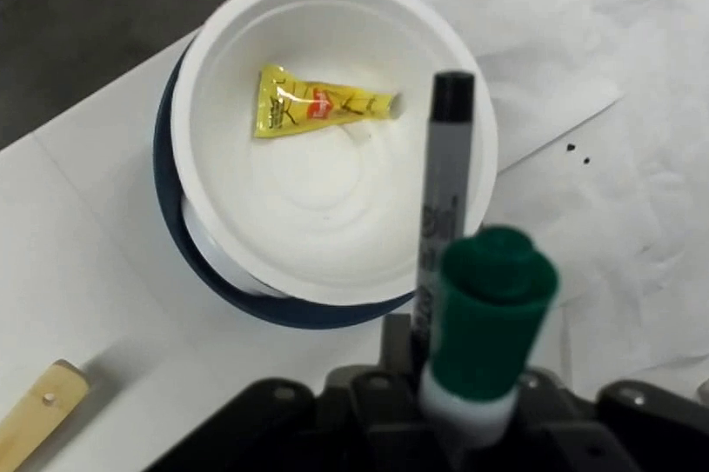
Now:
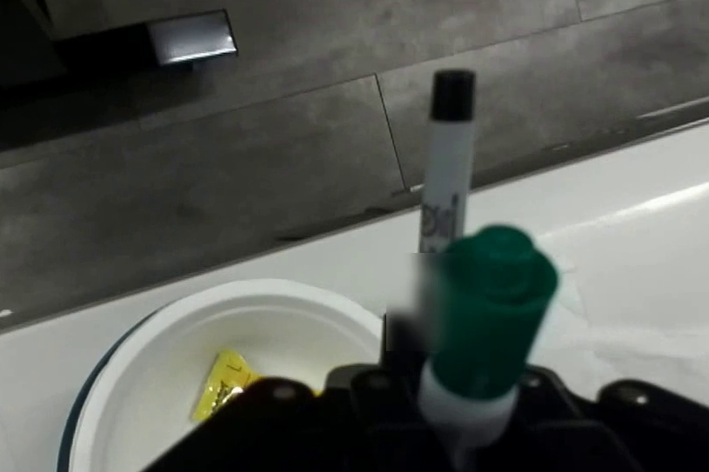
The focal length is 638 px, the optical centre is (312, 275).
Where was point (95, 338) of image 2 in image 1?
[139, 101]
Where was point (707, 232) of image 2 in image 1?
out of view
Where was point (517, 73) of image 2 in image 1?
out of view
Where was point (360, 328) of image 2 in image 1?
[387, 2]
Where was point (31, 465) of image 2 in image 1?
[121, 230]
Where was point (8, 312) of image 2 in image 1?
out of view
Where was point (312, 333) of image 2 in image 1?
[343, 24]
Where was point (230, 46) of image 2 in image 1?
out of view
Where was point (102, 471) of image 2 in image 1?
[202, 178]
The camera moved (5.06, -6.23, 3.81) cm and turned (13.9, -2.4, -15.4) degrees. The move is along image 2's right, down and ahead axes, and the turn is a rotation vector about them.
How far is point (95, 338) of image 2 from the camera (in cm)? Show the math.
In image 1: (139, 101)
Lens distortion: small
With the camera's turn undone = (139, 101) rotated by (-13.9, 2.4, 15.4) degrees = (203, 225)
Disparity in y = 225 - 338 = -113 px
Pixels from centre = 225 - 275 = -50 px
Depth = (focal length · move down - pixels from centre · move ahead) / disparity = (638 · (-6.23) - (-50) · 3.81) / (-113) = (-3974.74 - (-190.5)) / (-113) = -3784.24 / (-113) = 33.5 cm
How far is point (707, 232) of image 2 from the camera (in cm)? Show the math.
In image 1: out of view, so can't triangulate
Estimated depth ≈ 40.0 cm
